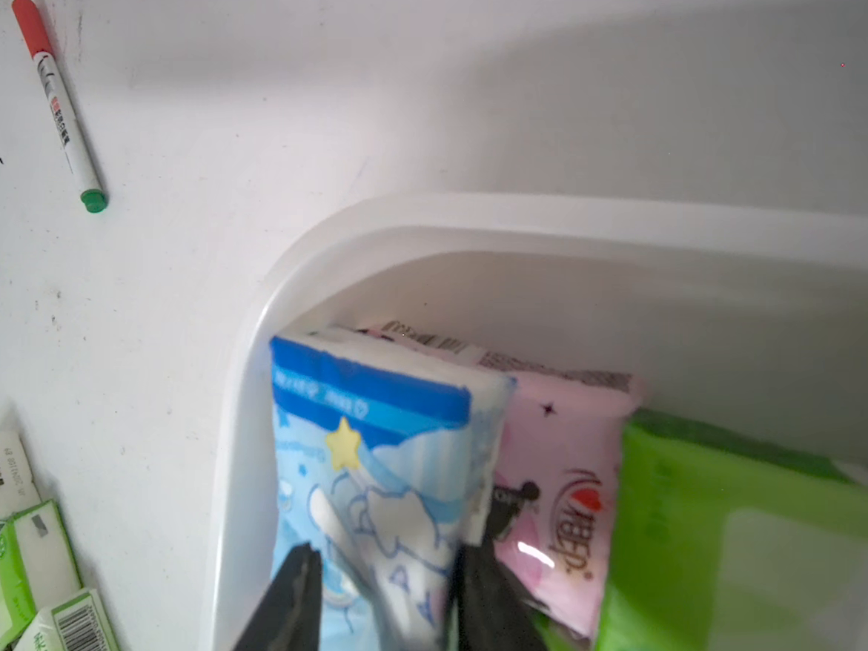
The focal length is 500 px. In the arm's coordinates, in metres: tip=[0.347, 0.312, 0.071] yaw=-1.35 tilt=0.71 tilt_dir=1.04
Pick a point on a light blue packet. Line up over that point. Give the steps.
Light blue packet: pixel (379, 455)
Spot straight below the gripper: (376, 574)
Gap right in the image ≈ 0.006 m
Gap up in the image ≈ 0.024 m
Image right, in the arm's axes = (cos(yaw), sin(yaw)) = (cos(-1.35), sin(-1.35)) = (0.219, -0.976)
Image up, in the arm's axes = (-sin(yaw), cos(yaw)) = (0.976, 0.219)
Move = gap right * image right + gap up * image up = 0.006 * (0.219, -0.976) + 0.024 * (0.976, 0.219) = (0.025, -0.001) m
Target = tip + move = (0.347, 0.312) + (0.025, -0.001) = (0.372, 0.311) m
Distance to move = sqrt(0.025^2 + (-0.001)^2) = 0.025 m
Already lined up (within 0.02 m)? 0.025 >= 0.02, so no
